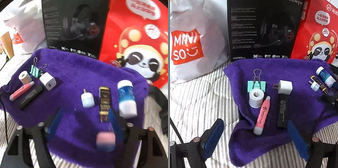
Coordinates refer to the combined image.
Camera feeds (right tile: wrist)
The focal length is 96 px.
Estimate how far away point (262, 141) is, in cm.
13.6
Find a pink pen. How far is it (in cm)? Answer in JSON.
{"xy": [262, 116], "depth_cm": 17.9}
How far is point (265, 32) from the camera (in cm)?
23.1
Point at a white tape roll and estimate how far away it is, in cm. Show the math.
Position in the image: (256, 98)
Opposite edges: (256, 108), (257, 88)
Size in the image = √((257 - 256)² + (108 - 88)²) = 20 px
Actual size ≈ 4.0 cm
Distance = focal length · actual size / size in the image = 96 · 4.0 / 20 = 19.2 cm
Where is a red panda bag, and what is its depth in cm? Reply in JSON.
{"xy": [321, 31], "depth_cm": 20.9}
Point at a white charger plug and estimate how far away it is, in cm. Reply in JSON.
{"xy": [284, 87], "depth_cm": 20.8}
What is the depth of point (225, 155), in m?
0.14
